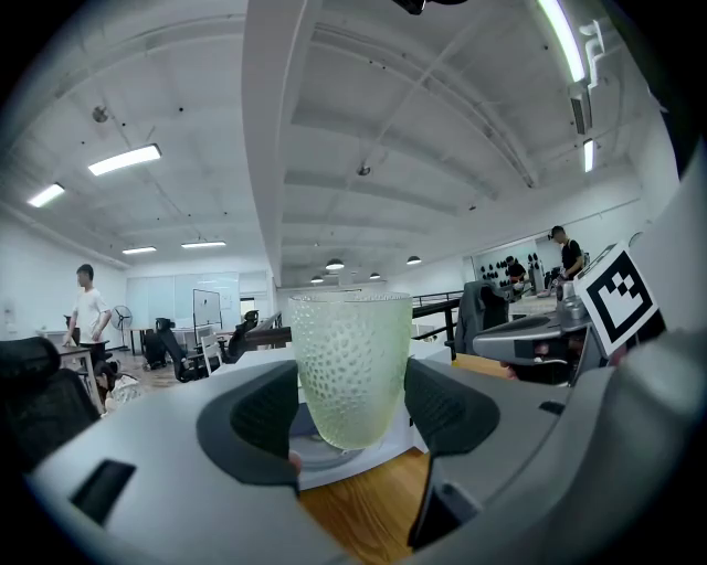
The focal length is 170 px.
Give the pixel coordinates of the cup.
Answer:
(351,364)

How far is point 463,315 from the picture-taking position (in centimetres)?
132.8

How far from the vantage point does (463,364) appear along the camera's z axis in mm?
719

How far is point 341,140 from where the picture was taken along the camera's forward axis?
2.43 meters

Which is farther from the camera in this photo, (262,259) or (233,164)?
(262,259)

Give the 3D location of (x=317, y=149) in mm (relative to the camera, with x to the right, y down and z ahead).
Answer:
(-625, -2396, 2565)

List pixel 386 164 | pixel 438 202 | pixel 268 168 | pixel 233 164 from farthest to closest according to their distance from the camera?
1. pixel 438 202
2. pixel 386 164
3. pixel 233 164
4. pixel 268 168

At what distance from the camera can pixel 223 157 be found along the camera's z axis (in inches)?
84.57

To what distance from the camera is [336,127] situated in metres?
2.02

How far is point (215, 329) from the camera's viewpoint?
13.750 feet

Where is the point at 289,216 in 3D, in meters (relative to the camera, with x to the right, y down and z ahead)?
(-1.828, -1.880, 4.602)

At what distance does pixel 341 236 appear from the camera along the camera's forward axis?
6.20 meters

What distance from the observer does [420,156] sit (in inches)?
104.78

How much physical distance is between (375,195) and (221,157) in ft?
11.54

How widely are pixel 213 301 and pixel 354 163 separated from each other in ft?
17.70

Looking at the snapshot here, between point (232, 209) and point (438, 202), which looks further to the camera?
point (438, 202)

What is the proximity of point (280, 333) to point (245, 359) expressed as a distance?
520mm

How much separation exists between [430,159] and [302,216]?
12.107 feet
